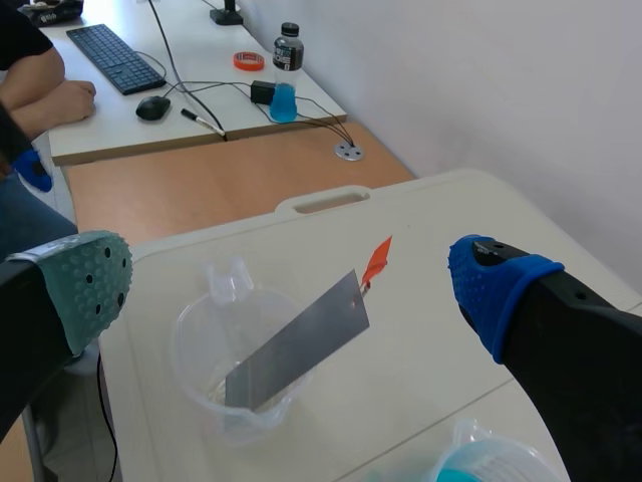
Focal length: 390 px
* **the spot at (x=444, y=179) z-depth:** 547 mm
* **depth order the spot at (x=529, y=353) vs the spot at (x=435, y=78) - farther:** the spot at (x=435, y=78)
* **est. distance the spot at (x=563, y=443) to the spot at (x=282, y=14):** 1394 mm
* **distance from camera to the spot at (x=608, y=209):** 586 mm
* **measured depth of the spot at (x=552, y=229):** 512 mm
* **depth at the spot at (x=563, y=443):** 76 mm
